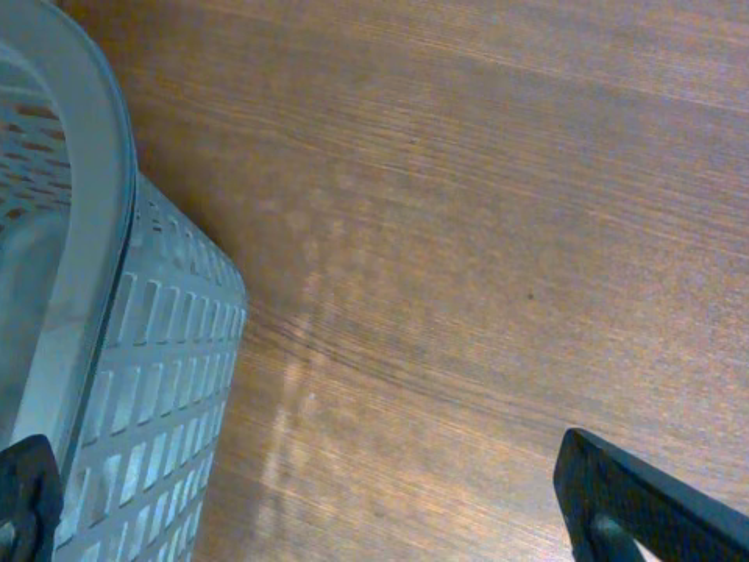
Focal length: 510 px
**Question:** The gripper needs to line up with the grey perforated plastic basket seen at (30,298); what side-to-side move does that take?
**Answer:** 243 mm left

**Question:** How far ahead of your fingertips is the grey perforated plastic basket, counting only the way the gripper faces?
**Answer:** 313 mm

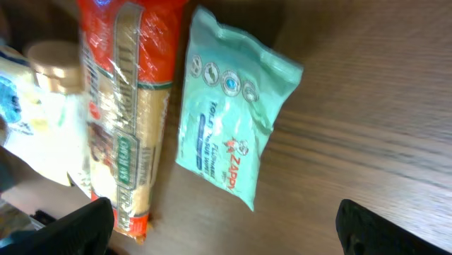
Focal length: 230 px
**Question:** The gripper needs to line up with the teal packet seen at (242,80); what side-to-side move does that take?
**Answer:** 10 mm right

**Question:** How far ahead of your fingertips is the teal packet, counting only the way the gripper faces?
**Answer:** 58 mm

